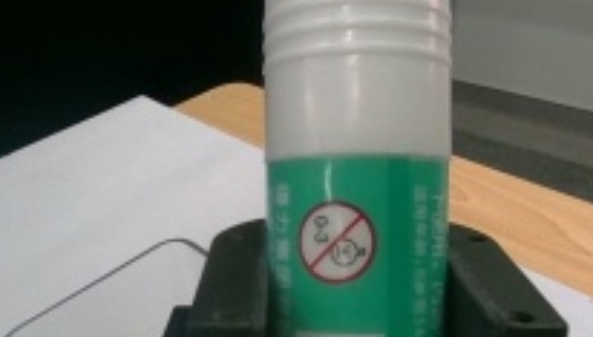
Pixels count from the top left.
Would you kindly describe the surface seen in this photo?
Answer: It is a light wooden tabletop partly covered by white sheets that look like paper.
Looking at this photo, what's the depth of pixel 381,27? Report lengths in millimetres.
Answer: 81
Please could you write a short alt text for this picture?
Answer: Green and white tube between black gripper jaws
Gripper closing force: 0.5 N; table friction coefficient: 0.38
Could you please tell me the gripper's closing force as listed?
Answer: 0.5 N
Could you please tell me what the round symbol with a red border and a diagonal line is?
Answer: A 0-3 age warning symbol
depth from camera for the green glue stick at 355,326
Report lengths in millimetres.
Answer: 79
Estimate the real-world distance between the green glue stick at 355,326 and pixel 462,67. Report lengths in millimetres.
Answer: 1857
